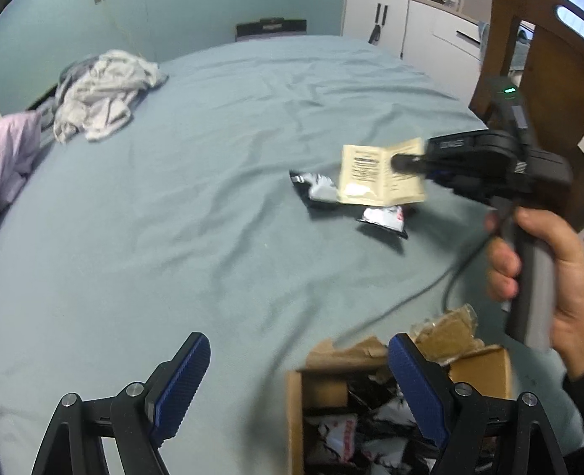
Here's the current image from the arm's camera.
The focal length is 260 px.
Looking at the spot at x=316, y=122 and the spot at x=371, y=302, what sits nearer the lens is the spot at x=371, y=302.
Comparing the spot at x=305, y=43 with the spot at x=429, y=240, the object at greater depth is the spot at x=305, y=43.
The spot at x=179, y=96 and the spot at x=357, y=53 differ in depth, and the closer of them is the spot at x=179, y=96.
